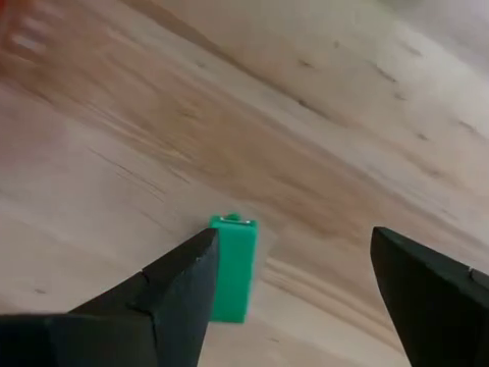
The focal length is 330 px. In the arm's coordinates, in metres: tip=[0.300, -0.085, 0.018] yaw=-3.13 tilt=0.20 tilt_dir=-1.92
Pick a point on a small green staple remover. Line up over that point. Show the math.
Small green staple remover: pixel (232, 267)
Where the gripper would land: (289, 217)
Offset right in the picture ≈ -0.023 m
Offset up in the picture ≈ -0.014 m
Picture right, in the arm's axes = (cos(yaw), sin(yaw)) = (cos(-3.13), sin(-3.13)) = (-1.000, -0.012)
Picture up, in the arm's axes = (-sin(yaw), cos(yaw)) = (0.012, -1.000)
Move = offset right × picture right + offset up × picture up = -0.023 × (-1.000, -0.012) + (-0.014) × (0.012, -1.000) = (0.023, 0.014) m
Target = tip + move = (0.300, -0.085) + (0.023, 0.014) = (0.323, -0.071) m
Length of the move = √(0.023² + 0.014²) = 0.027 m
Lined up before the move (within 0.02 m)? 0.027 ≥ 0.02, so no
